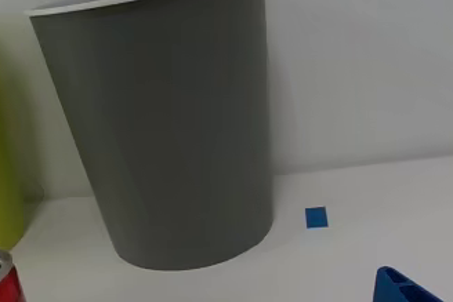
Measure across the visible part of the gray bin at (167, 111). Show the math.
Actual size ≈ 16.2 cm
Edges: (77, 145), (267, 106)
Size in the image = √((267 − 77)² + (145 − 106)²) = 194 px
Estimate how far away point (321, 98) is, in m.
0.58
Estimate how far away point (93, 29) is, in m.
0.38
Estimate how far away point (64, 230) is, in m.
0.57
